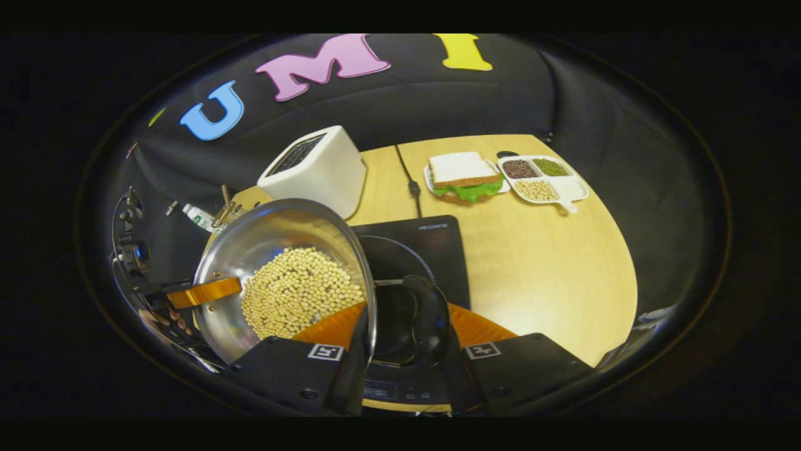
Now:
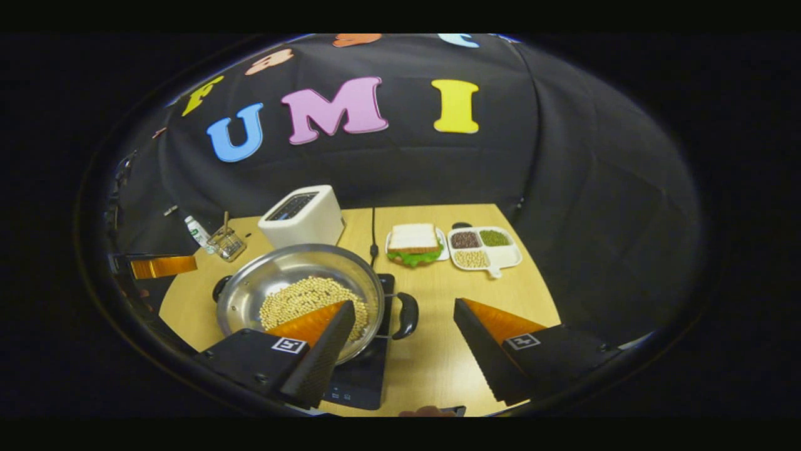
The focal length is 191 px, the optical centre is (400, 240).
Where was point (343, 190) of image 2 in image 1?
[355, 132]
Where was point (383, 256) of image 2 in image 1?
[427, 194]
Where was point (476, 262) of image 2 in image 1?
[543, 194]
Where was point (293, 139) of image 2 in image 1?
[279, 97]
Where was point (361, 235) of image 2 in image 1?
[390, 174]
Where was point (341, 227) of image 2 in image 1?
[363, 168]
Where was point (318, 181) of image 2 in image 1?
[323, 126]
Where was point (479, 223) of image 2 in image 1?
[526, 152]
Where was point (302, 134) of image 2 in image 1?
[289, 90]
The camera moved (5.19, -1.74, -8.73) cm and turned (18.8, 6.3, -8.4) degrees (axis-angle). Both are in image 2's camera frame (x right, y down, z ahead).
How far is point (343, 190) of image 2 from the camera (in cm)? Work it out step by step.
Match in image 1: (355, 132)
Lens distortion: too large to triangulate
Estimated depth ~ 65.7 cm
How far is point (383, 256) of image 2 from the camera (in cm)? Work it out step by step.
Match in image 1: (427, 194)
Lens distortion: too large to triangulate
Estimated depth ~ 40.3 cm
